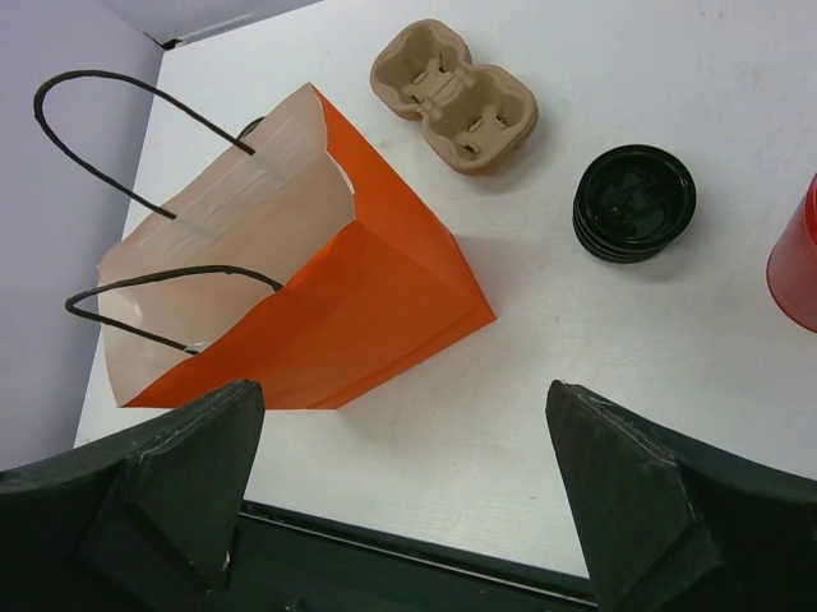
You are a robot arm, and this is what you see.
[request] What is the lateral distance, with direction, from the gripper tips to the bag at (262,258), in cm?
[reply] I'd say 12.2 cm left.
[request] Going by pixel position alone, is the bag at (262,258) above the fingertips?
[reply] Yes.
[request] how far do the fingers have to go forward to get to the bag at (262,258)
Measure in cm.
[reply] 23.2 cm from the fingertips.
